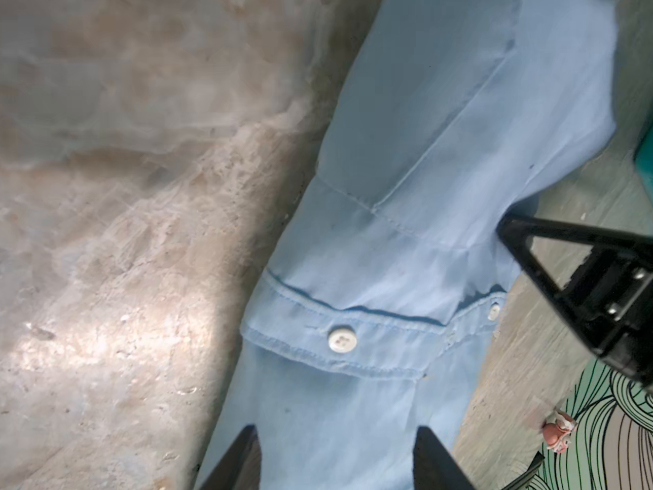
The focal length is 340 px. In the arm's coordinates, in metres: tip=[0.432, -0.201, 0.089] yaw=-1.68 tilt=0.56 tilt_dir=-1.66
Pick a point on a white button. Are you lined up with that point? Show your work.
White button: at (340, 338)
Spot straight below the gripper: (253, 319)
Error right in the image ≈ 0.030 m
Error up in the image ≈ -0.010 m
Image right, in the arm's axes = (cos(yaw), sin(yaw)) = (cos(-1.68), sin(-1.68)) = (-0.109, -0.994)
Image up, in the arm's axes = (-sin(yaw), cos(yaw)) = (0.994, -0.109)
Move = error right × image right + error up × image up = 0.030 × (-0.109, -0.994) + (-0.010) × (0.994, -0.109) = (-0.013, -0.029) m
New position = tip + move = (0.432, -0.201) + (-0.013, -0.029) = (0.419, -0.230) m
Length of the move = √((-0.013)² + (-0.029)²) = 0.032 m
Lined up (within 0.02 m)? 0.032 ≥ 0.02, so no
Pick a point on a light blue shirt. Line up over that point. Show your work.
Light blue shirt: at (472, 109)
Spot straight below the gripper: (253, 319)
Error right in the image ≈ 0.073 m
Error up in the image ≈ 0.074 m
Image right, in the arm's axes = (cos(yaw), sin(yaw)) = (cos(-1.68), sin(-1.68)) = (-0.109, -0.994)
Image up, in the arm's axes = (-sin(yaw), cos(yaw)) = (0.994, -0.109)
Move = error right × image right + error up × image up = 0.073 × (-0.109, -0.994) + 0.074 × (0.994, -0.109) = (0.066, -0.081) m
New position = tip + move = (0.432, -0.201) + (0.066, -0.081) = (0.498, -0.282) m
Length of the move = √(0.066² + (-0.081)²) = 0.104 m
Lined up before moving (within 0.02 m)? 0.104 ≥ 0.02, so no
